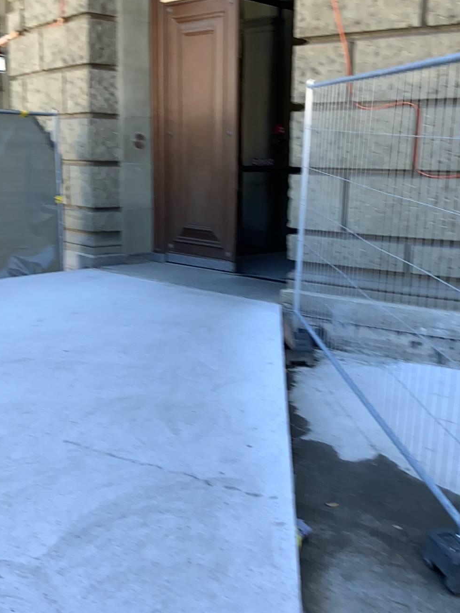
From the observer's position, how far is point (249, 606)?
8.30 ft

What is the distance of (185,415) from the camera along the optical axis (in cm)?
416

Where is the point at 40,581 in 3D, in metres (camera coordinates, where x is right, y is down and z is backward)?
(-0.65, 0.95, -2.64)

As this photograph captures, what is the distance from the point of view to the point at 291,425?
178 inches

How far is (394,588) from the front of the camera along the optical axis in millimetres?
2806

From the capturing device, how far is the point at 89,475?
11.3 feet

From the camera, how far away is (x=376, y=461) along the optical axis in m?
3.99

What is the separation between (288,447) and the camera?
4112mm

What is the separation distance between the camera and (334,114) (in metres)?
4.70

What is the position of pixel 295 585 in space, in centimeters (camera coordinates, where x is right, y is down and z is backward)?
(23, 99, -268)

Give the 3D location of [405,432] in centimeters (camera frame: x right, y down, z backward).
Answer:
(101, 73, -435)

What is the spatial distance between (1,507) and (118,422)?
3.25 feet

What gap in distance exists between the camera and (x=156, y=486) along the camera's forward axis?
3.35 meters
